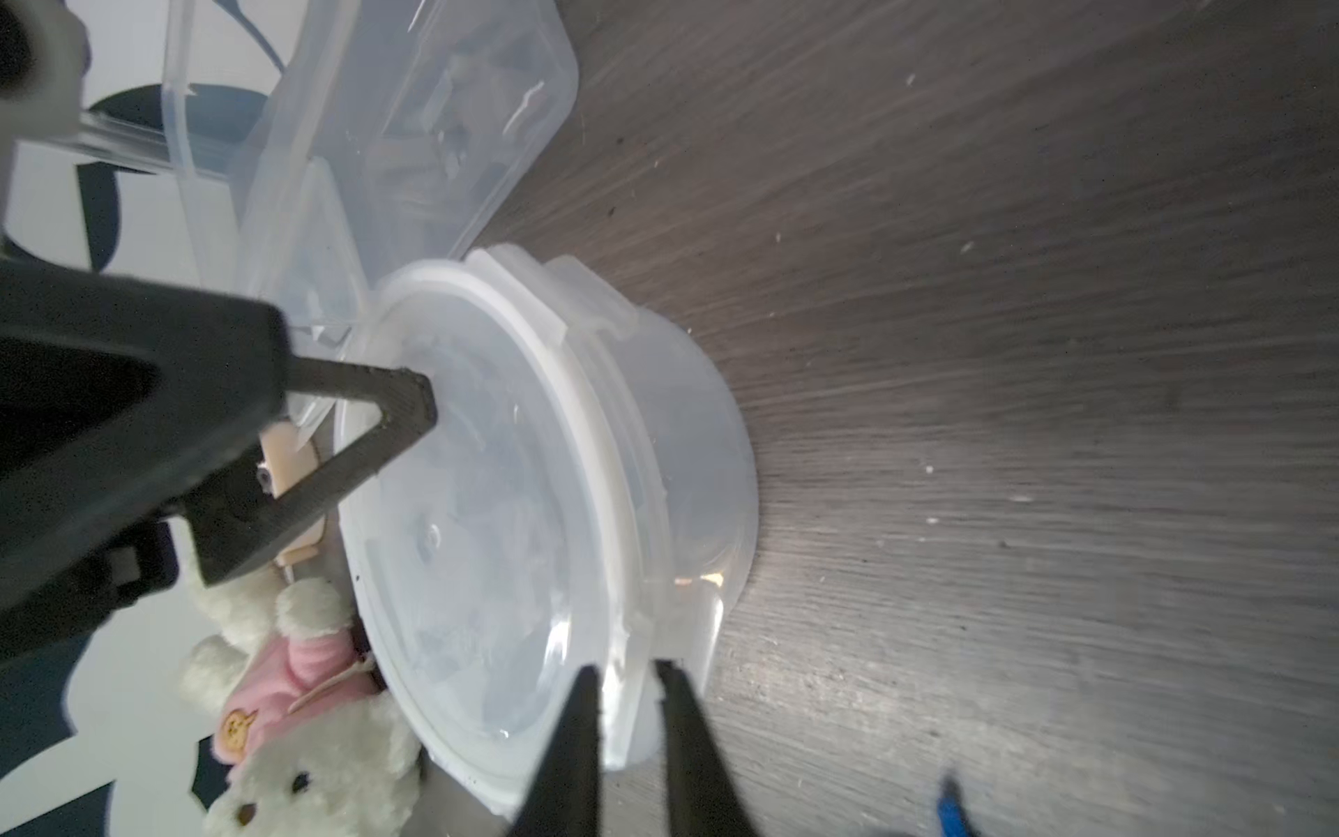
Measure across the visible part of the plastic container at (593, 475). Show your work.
Actual size ≈ 16.0 cm
Edges: (349, 563), (754, 474)
Size in pixels = √((754 - 349)² + (563 - 474)²) = 415 px
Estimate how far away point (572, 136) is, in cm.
21.2
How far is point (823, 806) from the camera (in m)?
0.17
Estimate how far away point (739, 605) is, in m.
0.18
